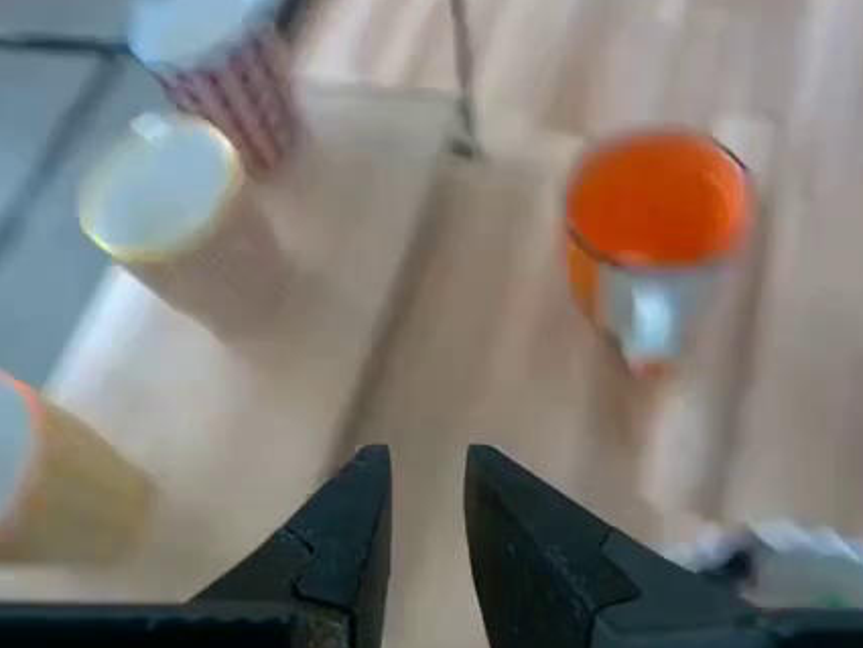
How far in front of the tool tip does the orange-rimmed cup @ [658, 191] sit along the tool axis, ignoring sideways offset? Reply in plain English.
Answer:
Roughly 0.259 meters ahead of the tips.
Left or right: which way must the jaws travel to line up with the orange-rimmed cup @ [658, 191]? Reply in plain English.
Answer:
Right, no doubt.
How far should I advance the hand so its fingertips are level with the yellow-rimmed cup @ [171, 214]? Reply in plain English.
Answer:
Still 0.236 meters.
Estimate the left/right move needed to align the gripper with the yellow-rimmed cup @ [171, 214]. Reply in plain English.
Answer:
I'd say 0.113 meters left.
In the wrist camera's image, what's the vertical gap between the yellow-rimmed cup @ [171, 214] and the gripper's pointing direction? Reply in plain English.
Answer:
Shift 0.012 meters up to line up.
